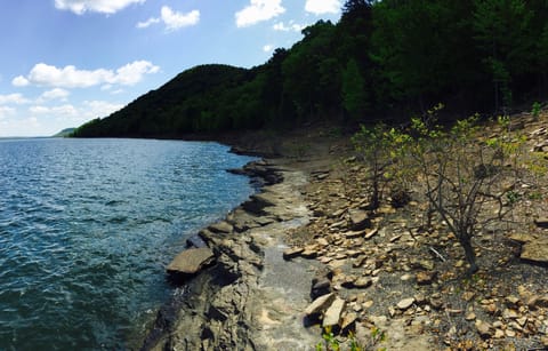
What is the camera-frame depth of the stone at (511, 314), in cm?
612.1
